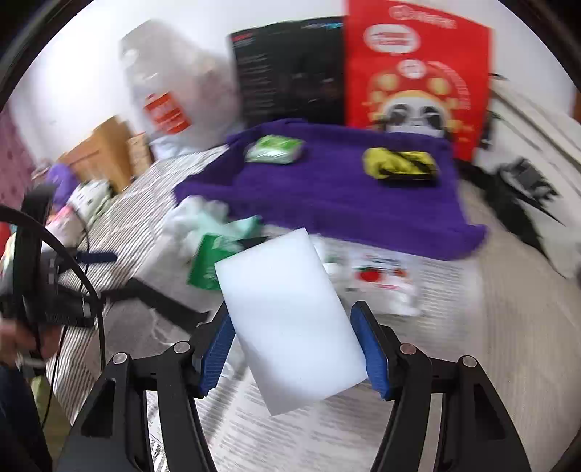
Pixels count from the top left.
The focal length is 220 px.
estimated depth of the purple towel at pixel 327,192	27 centimeters
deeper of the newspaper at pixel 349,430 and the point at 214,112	The point at 214,112
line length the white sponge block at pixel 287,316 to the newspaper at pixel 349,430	11 centimeters
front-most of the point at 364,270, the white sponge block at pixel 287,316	The white sponge block at pixel 287,316
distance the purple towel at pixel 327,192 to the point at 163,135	37 centimeters
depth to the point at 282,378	9 centimeters
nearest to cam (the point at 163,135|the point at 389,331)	The point at 389,331
